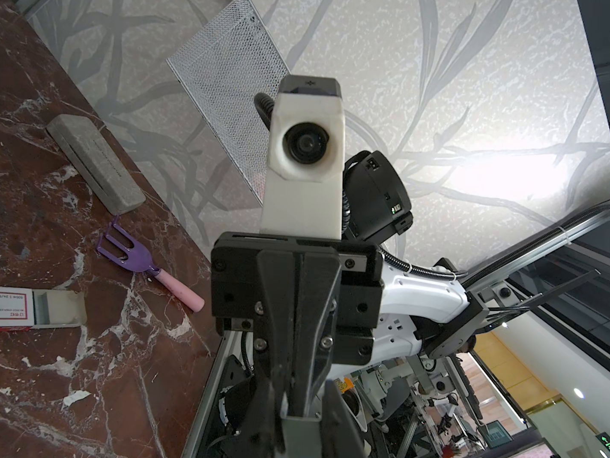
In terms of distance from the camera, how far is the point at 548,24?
2.048ft

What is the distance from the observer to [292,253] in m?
0.150

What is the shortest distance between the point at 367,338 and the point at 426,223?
25.08 inches

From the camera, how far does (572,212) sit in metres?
0.759

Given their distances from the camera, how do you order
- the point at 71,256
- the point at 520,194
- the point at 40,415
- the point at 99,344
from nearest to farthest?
the point at 40,415 → the point at 99,344 → the point at 71,256 → the point at 520,194

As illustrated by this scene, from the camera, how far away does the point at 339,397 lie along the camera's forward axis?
83mm

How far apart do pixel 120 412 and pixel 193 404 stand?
0.392ft

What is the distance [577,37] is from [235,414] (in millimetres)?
975

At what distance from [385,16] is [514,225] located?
0.575m

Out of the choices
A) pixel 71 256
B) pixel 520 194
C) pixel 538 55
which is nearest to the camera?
pixel 71 256

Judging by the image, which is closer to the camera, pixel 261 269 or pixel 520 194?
pixel 261 269

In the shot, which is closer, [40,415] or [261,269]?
[261,269]

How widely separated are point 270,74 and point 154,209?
0.352 metres

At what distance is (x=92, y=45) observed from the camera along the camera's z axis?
601 mm

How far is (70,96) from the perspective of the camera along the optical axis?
53.7cm

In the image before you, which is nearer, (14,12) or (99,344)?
(99,344)

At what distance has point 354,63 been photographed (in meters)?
0.633

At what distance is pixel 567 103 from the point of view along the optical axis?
67.4 cm

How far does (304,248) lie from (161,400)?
0.366 m

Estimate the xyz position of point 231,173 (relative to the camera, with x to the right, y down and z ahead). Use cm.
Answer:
(-17.6, -12.3, 69.0)

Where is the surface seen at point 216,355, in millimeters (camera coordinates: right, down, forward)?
(-166, 221, 537)

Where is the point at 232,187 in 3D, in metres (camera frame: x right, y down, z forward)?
(-0.177, -0.094, 0.698)

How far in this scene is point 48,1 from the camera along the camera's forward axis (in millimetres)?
575
